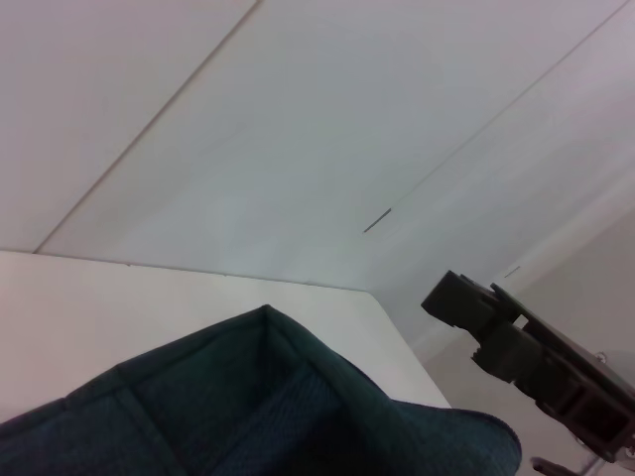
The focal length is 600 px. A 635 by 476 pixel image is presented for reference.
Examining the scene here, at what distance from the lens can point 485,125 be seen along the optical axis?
0.66 m

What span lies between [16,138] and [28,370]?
0.454 feet

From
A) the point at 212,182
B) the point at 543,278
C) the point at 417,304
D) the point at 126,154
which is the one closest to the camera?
the point at 126,154

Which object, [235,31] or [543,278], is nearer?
[235,31]

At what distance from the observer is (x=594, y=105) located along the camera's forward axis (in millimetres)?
778

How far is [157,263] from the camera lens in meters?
0.53

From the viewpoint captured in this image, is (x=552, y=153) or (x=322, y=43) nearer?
(x=322, y=43)

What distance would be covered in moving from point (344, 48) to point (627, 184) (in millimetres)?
1028

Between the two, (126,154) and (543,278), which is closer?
(126,154)

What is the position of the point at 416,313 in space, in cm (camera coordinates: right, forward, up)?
(20.9, 120.3, -14.6)

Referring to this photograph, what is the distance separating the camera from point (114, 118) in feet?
1.21

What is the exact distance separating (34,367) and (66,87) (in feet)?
0.56

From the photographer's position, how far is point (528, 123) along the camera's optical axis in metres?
0.72

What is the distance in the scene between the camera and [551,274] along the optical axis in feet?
5.09

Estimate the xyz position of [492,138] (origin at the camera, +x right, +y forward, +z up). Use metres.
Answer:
(0.207, 0.694, 0.117)

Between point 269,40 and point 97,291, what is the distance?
0.23m

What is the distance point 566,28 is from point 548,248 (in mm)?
850

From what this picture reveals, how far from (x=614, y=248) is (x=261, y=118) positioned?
1.32m

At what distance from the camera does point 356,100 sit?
48.7cm

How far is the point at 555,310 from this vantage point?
1544mm

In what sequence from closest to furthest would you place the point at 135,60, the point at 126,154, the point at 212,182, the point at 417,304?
1. the point at 135,60
2. the point at 126,154
3. the point at 212,182
4. the point at 417,304

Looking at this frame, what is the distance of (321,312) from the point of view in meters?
0.74

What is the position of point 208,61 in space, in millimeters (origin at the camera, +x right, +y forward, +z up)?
(-62, 370, 109)
